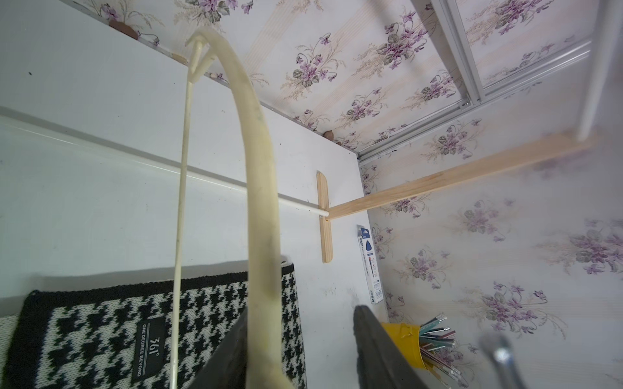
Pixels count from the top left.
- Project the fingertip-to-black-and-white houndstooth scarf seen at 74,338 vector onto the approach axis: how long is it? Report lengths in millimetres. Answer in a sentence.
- I'd say 70 millimeters.
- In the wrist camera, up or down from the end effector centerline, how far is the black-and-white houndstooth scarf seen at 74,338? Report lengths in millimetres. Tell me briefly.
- Target offset 131 millimeters down.
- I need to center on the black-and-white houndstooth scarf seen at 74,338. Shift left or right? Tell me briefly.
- Left, I think.
